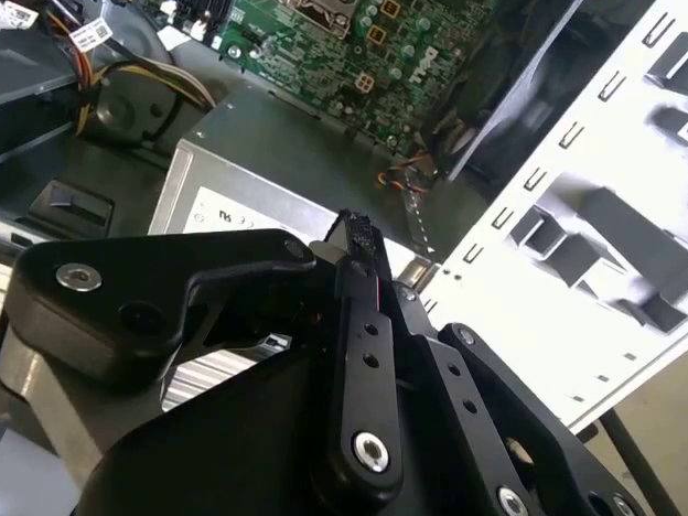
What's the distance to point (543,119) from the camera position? 190 millimeters.
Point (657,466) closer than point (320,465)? No.
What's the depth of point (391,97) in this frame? 327 millimeters.
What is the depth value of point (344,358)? 80 millimeters.
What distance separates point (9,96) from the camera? 228 millimeters.
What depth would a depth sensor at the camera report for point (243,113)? 267 millimeters.
